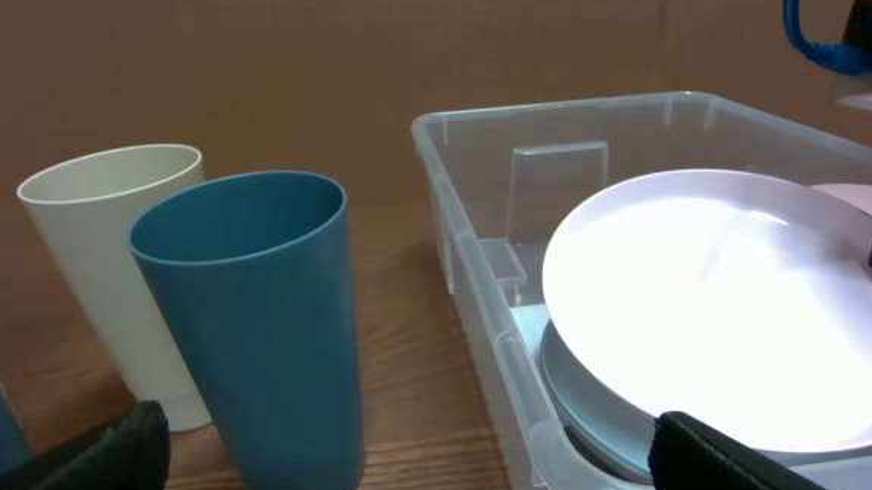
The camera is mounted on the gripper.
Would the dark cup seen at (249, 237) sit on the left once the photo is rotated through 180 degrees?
No
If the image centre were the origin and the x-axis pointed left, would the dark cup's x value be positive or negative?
Positive
